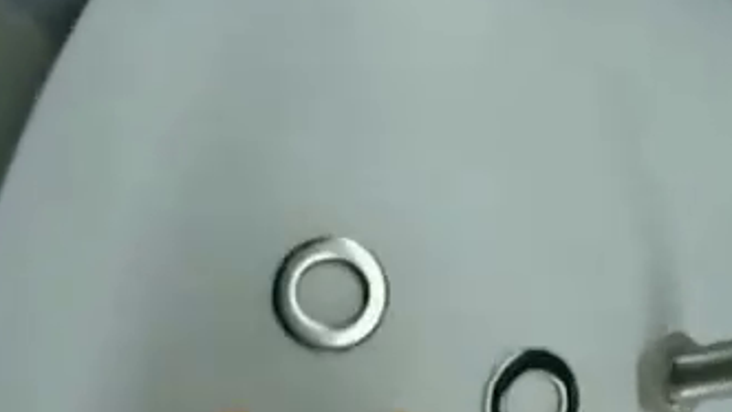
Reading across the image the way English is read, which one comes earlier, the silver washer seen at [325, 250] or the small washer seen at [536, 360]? the silver washer
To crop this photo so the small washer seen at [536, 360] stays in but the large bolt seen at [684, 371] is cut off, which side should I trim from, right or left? right
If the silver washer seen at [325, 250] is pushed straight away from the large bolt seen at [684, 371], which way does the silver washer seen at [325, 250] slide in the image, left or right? left
